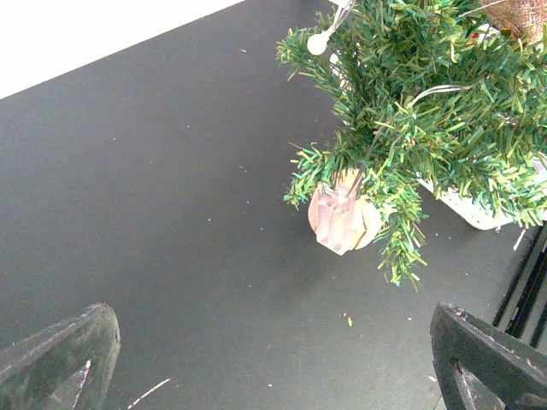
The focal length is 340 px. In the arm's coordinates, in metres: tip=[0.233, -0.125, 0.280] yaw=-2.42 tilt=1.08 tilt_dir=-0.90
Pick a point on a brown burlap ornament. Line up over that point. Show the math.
Brown burlap ornament: pixel (523, 17)
Where the gripper would land: below the image
Error right in the image ≈ 0.118 m
Error up in the image ≈ 0.146 m
Image right, in the arm's axes = (cos(yaw), sin(yaw)) = (cos(-2.42), sin(-2.42)) = (-0.751, -0.661)
Image up, in the arm's axes = (-sin(yaw), cos(yaw)) = (0.661, -0.751)
Move = error right × image right + error up × image up = 0.118 × (-0.751, -0.661) + 0.146 × (0.661, -0.751) = (0.008, -0.188) m
Goal = tip + move = (0.233, -0.125) + (0.008, -0.188) = (0.241, -0.313) m
Distance to move = √(0.008² + (-0.188)²) = 0.188 m
Lined up before moving (within 0.02 m)? 0.188 ≥ 0.02, so no
